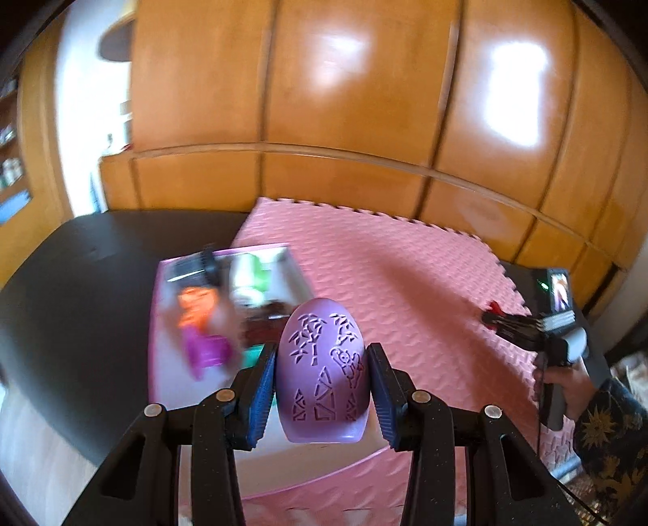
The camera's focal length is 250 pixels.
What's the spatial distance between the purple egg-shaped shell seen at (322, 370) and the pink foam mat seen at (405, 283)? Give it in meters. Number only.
0.320
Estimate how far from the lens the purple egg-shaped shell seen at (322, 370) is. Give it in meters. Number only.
0.094
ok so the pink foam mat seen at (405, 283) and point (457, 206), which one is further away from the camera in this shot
point (457, 206)
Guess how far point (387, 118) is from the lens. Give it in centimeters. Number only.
42.1
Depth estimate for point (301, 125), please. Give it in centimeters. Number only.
44.4
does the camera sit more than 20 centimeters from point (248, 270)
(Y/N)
Y.
